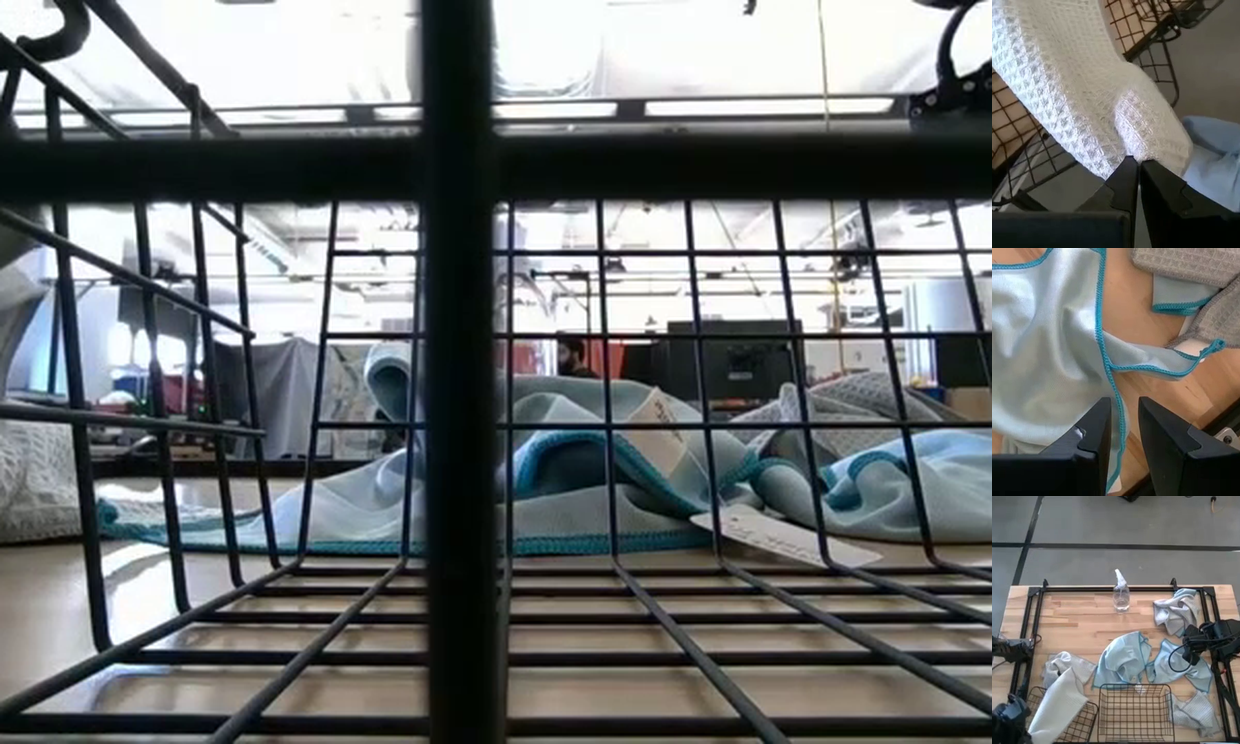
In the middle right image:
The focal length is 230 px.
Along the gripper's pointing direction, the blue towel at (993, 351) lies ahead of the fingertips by 8.5 cm.
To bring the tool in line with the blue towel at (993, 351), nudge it left.
